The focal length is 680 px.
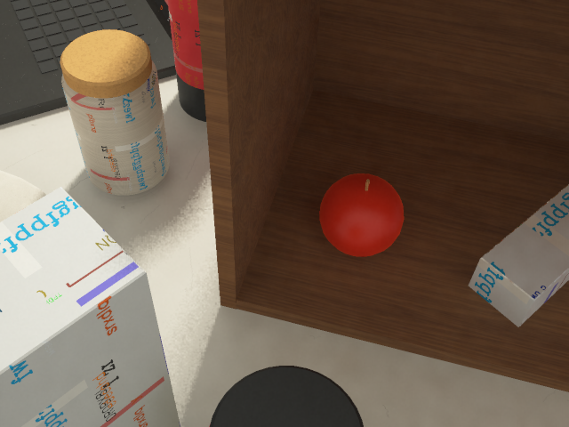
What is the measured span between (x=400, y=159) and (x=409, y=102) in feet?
0.226

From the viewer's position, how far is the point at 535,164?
0.611 m

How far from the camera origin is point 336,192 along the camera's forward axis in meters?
0.511

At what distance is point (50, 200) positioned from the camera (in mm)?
304

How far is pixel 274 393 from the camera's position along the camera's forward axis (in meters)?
0.339

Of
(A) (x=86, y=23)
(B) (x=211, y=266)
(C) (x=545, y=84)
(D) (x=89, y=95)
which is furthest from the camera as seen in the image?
(A) (x=86, y=23)

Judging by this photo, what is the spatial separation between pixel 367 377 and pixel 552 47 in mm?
311

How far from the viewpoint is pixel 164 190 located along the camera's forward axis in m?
0.594

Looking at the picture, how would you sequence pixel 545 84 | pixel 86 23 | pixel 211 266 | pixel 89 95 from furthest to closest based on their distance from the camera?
1. pixel 86 23
2. pixel 545 84
3. pixel 211 266
4. pixel 89 95

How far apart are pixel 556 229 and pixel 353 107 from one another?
22.5 centimetres

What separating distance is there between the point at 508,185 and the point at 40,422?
440mm

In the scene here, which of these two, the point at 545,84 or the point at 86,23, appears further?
the point at 86,23

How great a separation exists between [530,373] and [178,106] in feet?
1.297

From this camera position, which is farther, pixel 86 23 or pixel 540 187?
pixel 86 23

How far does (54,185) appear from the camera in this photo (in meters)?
0.593

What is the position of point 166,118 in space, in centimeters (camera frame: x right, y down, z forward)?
(-11.3, -9.0, 65.0)

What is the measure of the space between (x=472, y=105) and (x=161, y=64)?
1.003 ft

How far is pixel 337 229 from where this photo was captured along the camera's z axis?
0.505 m

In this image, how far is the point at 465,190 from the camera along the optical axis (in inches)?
23.15

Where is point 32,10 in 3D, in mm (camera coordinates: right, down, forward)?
(-271, -218, 732)

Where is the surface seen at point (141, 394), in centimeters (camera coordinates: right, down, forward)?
(-7.3, 9.2, 34.8)

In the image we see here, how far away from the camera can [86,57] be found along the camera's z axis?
508 mm
